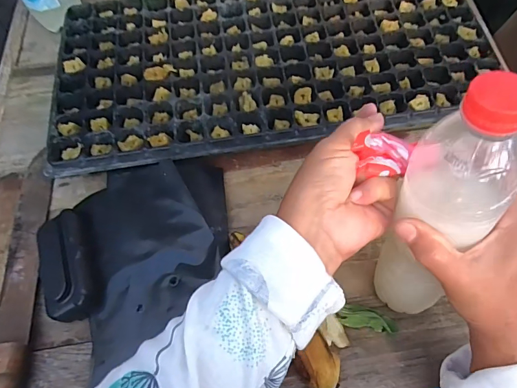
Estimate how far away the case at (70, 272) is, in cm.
35.1
